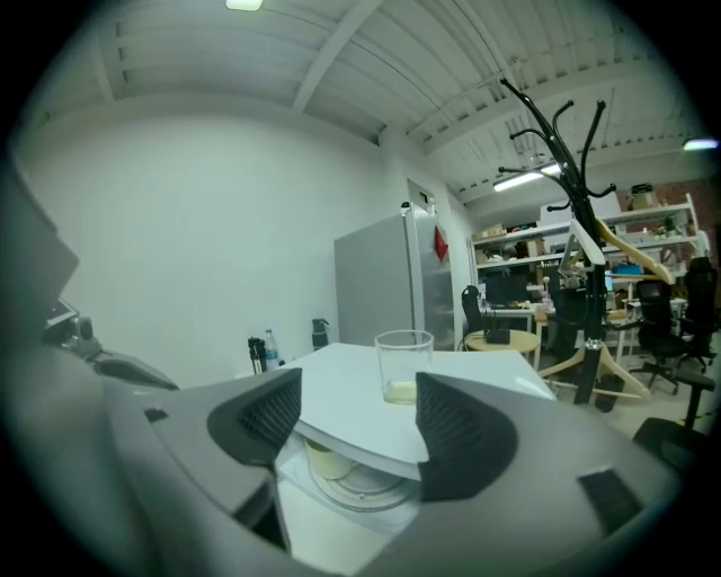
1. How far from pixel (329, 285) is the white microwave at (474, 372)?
about 96.2 centimeters
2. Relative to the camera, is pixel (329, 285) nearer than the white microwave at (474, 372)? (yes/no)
no
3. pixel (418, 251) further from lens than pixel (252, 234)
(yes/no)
no
